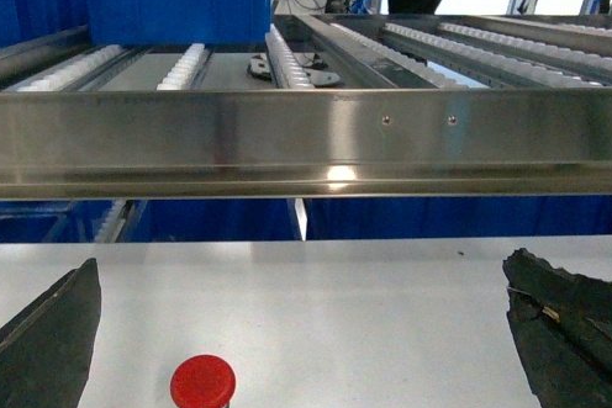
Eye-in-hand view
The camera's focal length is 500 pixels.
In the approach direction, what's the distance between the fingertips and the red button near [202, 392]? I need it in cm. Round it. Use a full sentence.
The forward offset of the red button near [202, 392] from the gripper's fingertips along the approach axis is 10 cm.
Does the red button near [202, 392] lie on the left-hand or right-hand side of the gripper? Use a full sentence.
Compared with the jaws, the red button near [202, 392] is off to the left.
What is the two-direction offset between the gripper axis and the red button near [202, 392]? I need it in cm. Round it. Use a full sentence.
The in-plane displacement from the gripper axis to the red button near [202, 392] amounts to 4 cm to the left and 17 cm down.
